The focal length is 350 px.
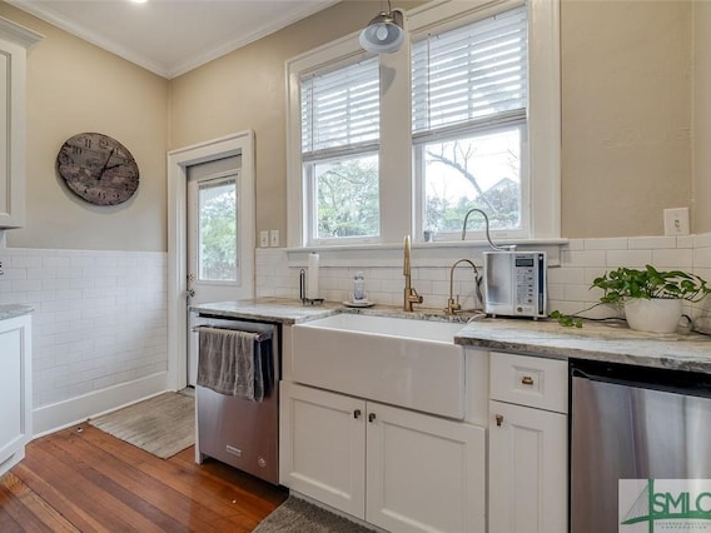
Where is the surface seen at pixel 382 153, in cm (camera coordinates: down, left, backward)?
(-69, -16, -214)

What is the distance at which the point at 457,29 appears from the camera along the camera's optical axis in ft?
6.33

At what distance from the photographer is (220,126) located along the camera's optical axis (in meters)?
2.86

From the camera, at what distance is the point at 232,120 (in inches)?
110

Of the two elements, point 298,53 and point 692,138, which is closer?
point 692,138

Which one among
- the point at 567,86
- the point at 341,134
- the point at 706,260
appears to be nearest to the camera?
the point at 706,260

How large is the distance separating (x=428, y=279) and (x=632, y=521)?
4.06 ft

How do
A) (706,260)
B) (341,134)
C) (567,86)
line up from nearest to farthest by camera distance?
(706,260) < (567,86) < (341,134)

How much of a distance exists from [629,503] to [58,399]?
321cm

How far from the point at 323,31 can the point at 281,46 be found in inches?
14.9

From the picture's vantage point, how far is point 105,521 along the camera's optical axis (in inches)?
61.2

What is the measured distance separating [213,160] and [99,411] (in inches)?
85.4

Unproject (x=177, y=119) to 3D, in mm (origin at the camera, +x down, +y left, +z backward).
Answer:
(-1332, 1617, -3151)

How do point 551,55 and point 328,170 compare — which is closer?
point 551,55

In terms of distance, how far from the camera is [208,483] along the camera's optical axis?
1.83 metres

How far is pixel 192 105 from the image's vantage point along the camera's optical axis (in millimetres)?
3044

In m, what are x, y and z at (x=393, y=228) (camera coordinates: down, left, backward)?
(-0.23, -0.23, -2.10)

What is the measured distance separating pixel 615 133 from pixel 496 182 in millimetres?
525

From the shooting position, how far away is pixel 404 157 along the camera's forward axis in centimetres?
207

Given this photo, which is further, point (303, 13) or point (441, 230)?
point (303, 13)

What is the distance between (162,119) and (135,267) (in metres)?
1.36

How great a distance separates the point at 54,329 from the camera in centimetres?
243

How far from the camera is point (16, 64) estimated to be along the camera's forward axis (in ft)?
6.41
